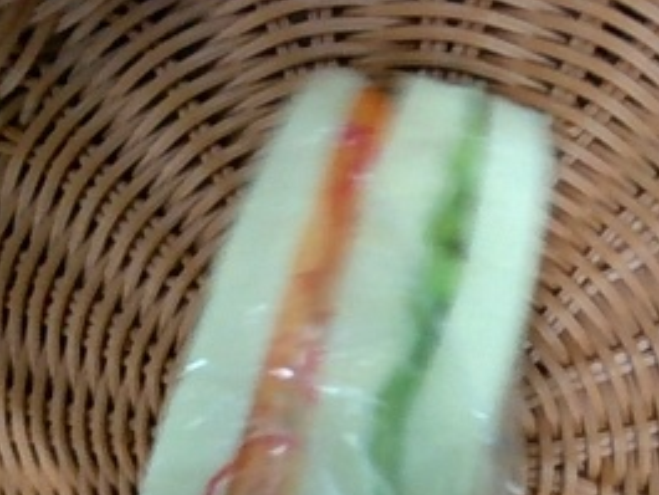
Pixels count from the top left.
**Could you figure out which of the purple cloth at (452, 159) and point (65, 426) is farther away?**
not in view

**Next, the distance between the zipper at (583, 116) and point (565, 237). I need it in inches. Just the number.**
not in the image

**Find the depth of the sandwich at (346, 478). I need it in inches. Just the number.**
5.4

